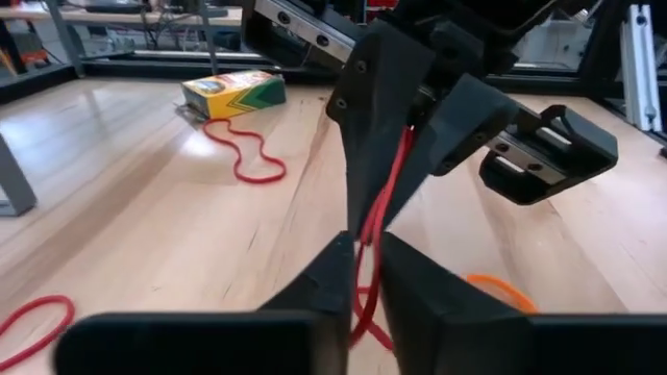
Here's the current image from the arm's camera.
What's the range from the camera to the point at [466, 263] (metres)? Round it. Approximately 0.19 metres
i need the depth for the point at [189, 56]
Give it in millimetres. Approximately 533 millimetres
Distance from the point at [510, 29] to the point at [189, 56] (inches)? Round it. Approximately 20 inches
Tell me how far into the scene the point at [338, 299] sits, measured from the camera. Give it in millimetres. Approximately 64 millimetres
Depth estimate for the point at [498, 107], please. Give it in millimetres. Approximately 140 millimetres
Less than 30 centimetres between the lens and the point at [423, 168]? Yes
